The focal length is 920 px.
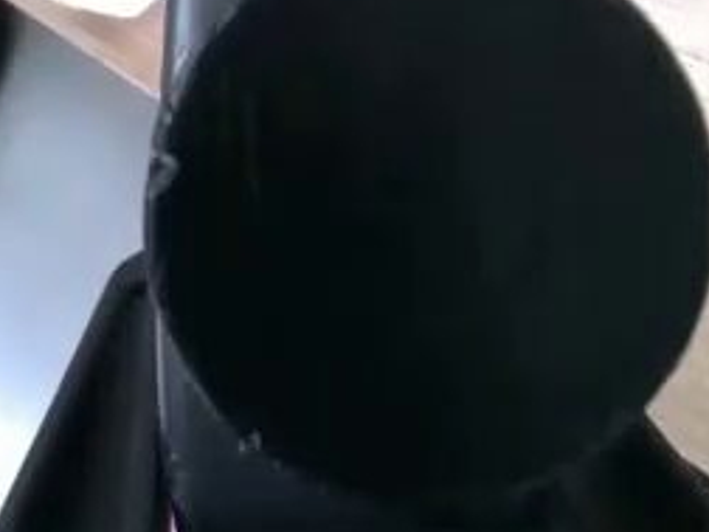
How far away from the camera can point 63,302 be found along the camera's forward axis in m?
1.888

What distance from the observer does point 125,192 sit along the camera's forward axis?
1847 mm

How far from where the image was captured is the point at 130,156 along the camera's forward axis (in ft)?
6.098

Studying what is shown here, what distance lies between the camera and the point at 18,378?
192.6 cm

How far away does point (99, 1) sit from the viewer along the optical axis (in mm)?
655

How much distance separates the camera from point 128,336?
106mm
